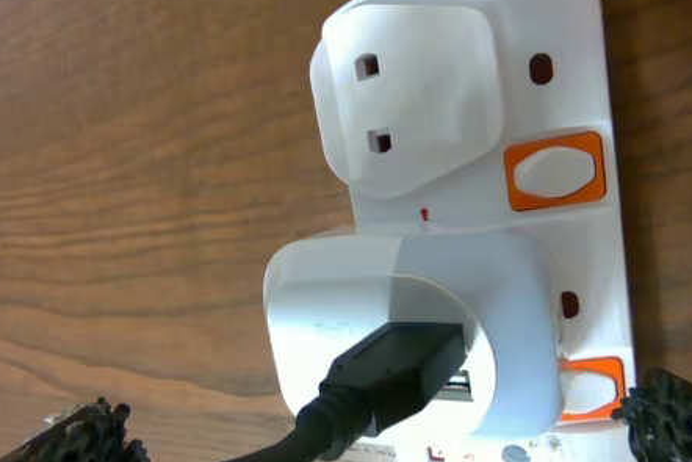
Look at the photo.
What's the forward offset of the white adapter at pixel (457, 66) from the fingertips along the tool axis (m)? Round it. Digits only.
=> 0.05
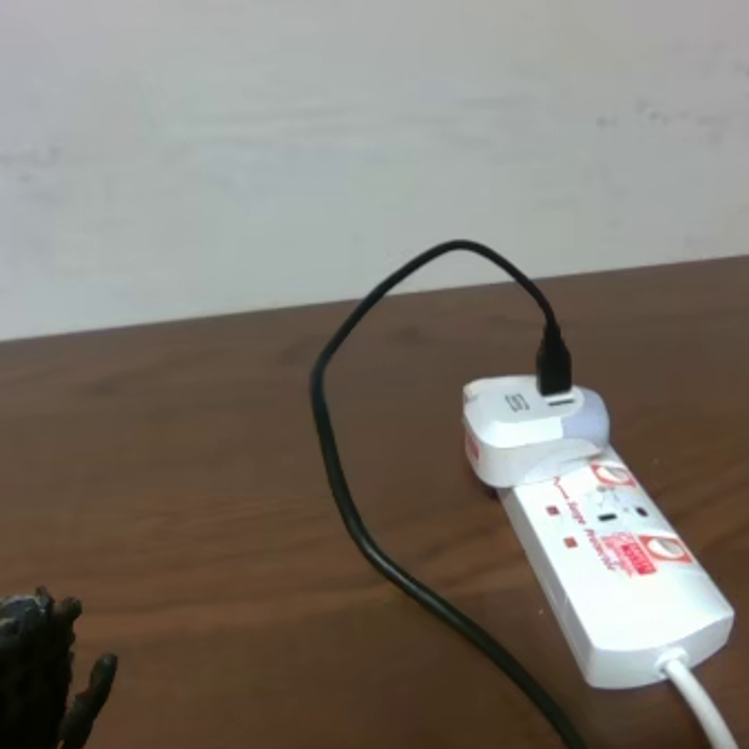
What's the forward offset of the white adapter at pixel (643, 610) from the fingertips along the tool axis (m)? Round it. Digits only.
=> 0.15
